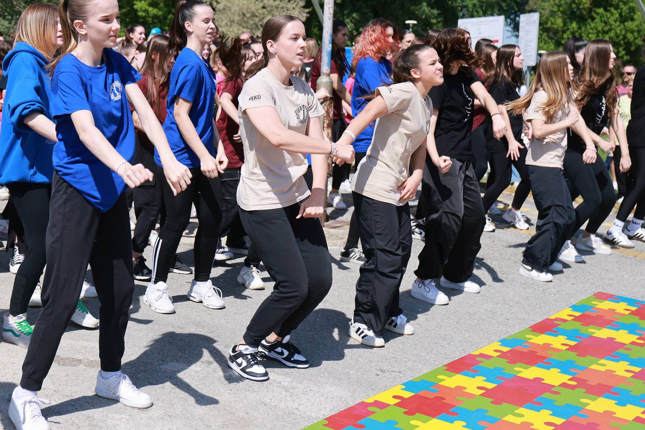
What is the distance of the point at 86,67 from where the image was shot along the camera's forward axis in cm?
362

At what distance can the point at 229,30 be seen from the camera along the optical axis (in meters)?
36.3

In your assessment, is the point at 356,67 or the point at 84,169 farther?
the point at 356,67

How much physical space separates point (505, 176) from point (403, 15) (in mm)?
28088

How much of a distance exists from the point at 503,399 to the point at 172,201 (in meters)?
2.66

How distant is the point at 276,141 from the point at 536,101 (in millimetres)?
3842

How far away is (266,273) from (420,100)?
2512 millimetres

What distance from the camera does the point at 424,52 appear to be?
5.26 metres

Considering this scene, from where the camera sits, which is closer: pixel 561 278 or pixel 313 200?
pixel 313 200

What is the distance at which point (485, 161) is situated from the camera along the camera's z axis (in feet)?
28.8

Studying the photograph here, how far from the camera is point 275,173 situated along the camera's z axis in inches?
178

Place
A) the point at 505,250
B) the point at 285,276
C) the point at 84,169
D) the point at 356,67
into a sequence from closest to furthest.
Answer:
the point at 84,169 → the point at 285,276 → the point at 356,67 → the point at 505,250

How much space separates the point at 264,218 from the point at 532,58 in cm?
1963

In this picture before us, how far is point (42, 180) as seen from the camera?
15.7 feet

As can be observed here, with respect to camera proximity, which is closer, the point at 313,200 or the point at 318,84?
the point at 313,200

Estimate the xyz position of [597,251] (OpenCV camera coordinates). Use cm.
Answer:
(286, 38, 872)

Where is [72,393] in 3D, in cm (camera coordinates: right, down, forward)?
(-128, 92, 415)

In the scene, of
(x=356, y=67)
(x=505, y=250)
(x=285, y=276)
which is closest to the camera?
(x=285, y=276)

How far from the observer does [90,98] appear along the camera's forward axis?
3.61 m

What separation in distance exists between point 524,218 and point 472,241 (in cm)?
353

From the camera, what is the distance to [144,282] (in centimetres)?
653

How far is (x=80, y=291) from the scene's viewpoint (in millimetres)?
3635

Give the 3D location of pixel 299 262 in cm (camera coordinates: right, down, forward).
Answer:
(-13, 26, 452)
